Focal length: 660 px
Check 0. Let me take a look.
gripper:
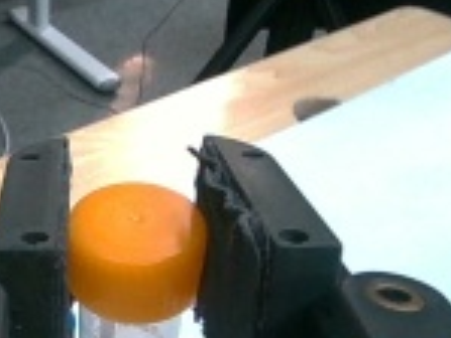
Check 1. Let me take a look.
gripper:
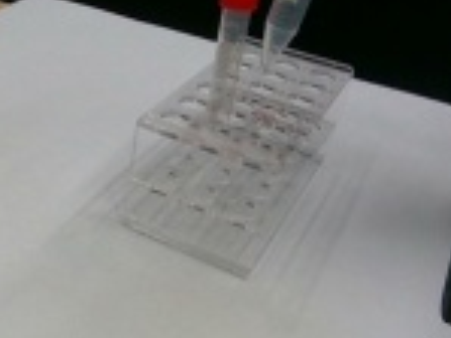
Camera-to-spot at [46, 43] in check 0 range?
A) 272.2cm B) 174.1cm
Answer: B) 174.1cm
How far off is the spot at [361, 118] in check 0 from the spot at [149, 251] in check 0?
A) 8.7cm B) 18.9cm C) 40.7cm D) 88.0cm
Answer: C) 40.7cm
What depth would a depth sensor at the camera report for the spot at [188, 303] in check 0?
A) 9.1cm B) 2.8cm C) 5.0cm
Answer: A) 9.1cm
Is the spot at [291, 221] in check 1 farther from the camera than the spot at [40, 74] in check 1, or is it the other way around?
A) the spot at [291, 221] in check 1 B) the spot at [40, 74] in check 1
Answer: B) the spot at [40, 74] in check 1
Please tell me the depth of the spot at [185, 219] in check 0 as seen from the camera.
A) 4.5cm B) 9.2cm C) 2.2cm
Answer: B) 9.2cm
